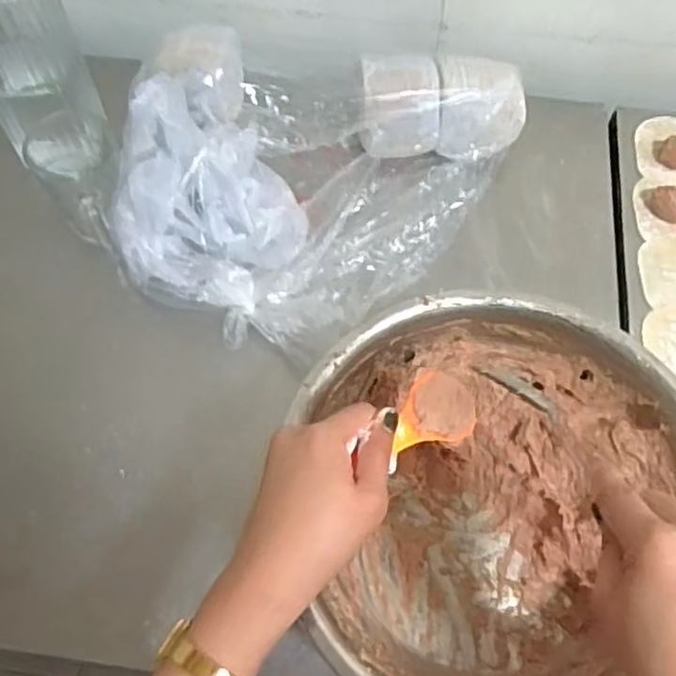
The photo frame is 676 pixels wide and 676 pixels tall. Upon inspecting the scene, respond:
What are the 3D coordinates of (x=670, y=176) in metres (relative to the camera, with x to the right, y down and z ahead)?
(0.334, -0.162, 0.677)

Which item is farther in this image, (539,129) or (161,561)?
(539,129)

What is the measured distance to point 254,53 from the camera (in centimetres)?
74.9

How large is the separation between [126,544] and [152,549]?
0.071ft

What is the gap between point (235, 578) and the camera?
1.096ft

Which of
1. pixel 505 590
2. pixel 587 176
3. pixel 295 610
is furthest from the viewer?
pixel 587 176

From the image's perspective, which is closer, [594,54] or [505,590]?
[505,590]

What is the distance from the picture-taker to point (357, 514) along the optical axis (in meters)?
0.337

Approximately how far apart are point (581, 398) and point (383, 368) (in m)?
0.151

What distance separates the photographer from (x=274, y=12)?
2.410 feet

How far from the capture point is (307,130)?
24.19 inches

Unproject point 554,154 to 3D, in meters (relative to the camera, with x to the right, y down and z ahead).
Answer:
(0.228, -0.193, 0.710)

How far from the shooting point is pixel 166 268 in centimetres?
59.2

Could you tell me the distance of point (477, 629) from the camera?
501 millimetres

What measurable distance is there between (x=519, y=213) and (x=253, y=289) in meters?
0.289

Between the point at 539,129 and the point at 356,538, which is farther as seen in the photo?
the point at 539,129

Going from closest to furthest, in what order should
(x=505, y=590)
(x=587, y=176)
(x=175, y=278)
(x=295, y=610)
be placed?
(x=295, y=610)
(x=505, y=590)
(x=175, y=278)
(x=587, y=176)

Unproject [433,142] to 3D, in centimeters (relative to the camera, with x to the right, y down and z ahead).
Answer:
(9.1, -18.6, 64.1)

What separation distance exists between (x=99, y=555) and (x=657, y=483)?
1.384ft

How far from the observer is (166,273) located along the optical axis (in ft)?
1.932

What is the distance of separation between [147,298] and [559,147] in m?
0.451

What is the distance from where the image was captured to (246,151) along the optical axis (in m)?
0.613

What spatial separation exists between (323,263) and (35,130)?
0.282 meters
